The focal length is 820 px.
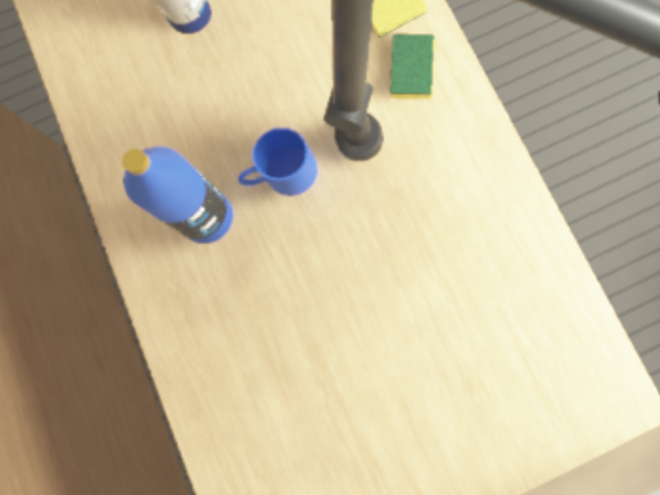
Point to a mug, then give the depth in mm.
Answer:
[282,161], 1334 mm

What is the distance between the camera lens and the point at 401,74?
130.9cm

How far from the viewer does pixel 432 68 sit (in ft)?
4.276

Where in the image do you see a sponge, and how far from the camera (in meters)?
(413, 67), 1.308 meters

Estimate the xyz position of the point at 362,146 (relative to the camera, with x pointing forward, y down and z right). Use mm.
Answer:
(1287, -161, 51)

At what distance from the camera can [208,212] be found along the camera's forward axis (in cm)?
121.7

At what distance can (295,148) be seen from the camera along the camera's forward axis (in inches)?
52.55

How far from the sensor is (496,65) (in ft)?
7.186

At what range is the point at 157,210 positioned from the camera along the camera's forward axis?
1111 millimetres

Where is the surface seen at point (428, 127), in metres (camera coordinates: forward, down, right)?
(1.314, -0.196, 0.160)

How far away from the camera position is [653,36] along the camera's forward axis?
0.709 m

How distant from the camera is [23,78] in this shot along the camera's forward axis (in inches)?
93.84

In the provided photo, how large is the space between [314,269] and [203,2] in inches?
19.12
